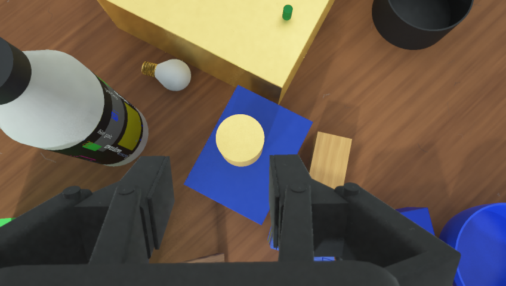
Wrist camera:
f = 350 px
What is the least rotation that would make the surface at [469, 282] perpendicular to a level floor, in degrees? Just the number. 90
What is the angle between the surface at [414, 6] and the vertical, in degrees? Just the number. 90
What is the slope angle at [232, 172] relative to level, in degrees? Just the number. 0
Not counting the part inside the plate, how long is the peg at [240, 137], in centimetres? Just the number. 2.7
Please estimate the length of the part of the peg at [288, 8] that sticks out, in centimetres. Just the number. 1.0
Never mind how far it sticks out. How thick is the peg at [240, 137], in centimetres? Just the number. 3.0
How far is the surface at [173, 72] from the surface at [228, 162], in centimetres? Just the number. 10.0
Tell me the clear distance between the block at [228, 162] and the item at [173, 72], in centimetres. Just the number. 4.8
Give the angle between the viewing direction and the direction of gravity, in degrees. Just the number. 10
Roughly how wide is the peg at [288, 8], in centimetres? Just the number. 0.7
